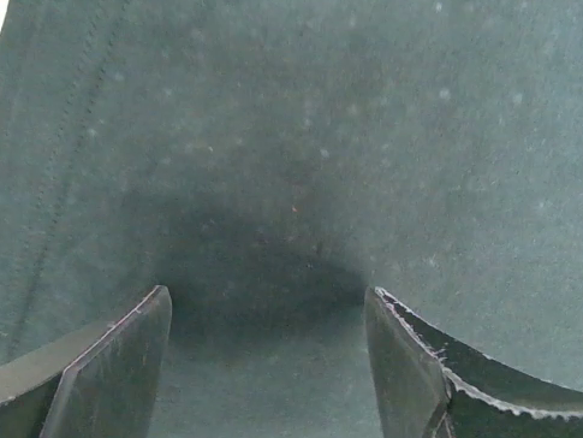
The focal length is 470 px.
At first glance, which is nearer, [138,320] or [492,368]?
[492,368]

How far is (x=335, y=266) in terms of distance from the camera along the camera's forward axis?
15.9cm

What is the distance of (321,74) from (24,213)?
0.322 ft

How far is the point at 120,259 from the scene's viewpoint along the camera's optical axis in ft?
0.485

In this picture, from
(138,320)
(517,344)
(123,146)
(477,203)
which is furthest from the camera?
(517,344)

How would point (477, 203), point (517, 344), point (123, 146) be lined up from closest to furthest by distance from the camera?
point (123, 146) < point (477, 203) < point (517, 344)

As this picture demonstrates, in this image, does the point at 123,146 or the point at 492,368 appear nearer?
the point at 492,368

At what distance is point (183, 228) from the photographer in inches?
5.81

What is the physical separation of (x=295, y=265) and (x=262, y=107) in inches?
2.07

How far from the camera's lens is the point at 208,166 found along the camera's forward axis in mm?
143

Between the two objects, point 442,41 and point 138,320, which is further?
point 442,41

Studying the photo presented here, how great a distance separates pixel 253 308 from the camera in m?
0.160

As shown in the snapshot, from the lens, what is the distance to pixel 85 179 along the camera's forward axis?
0.139 meters

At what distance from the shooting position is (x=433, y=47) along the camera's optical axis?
0.142 metres

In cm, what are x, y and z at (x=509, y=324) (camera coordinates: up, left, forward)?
(-4.0, -8.3, 17.7)

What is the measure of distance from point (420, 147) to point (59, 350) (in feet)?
0.381

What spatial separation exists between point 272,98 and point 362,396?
0.376 feet

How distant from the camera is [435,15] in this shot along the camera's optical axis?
0.139 m

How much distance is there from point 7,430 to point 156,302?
71 mm

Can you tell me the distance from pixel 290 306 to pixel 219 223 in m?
0.038

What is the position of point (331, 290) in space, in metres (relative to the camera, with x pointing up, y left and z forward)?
(-0.025, -0.014, 0.162)

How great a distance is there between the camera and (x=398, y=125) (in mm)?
148

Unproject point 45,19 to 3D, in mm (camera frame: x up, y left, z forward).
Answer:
(53, 66, 125)
